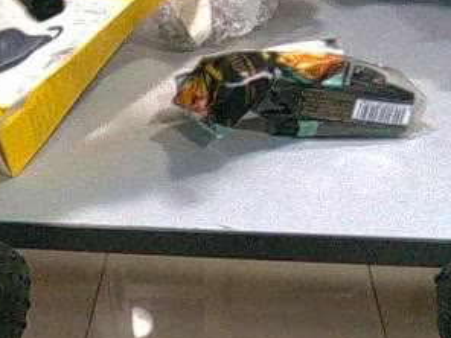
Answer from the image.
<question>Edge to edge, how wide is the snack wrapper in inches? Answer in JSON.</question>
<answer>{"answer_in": 1.7}</answer>
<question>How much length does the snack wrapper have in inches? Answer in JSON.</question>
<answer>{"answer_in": 4.5}</answer>
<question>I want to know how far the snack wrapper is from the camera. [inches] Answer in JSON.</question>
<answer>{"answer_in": 11.1}</answer>
